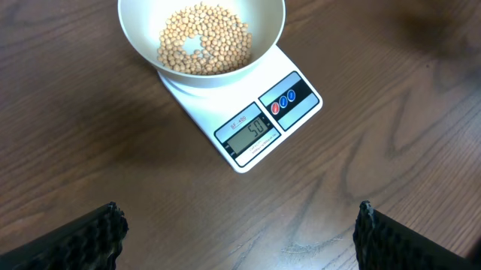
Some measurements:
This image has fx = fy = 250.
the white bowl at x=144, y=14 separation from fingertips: 265 mm.
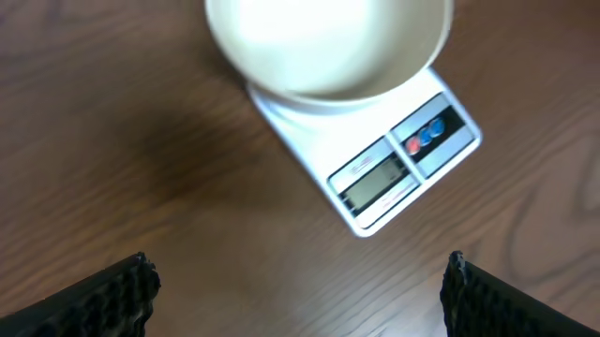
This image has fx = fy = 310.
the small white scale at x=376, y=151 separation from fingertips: 191 mm.
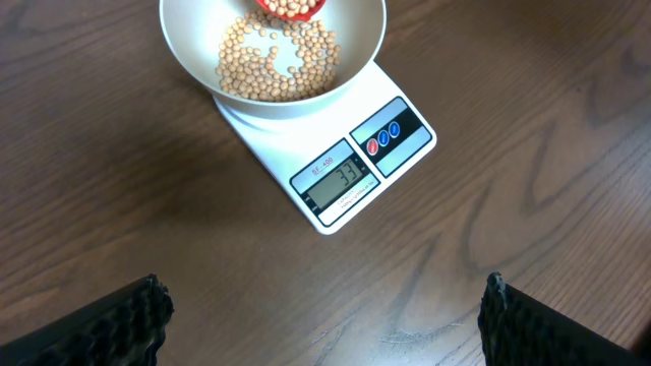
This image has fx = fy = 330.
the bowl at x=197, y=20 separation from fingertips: 266 mm.
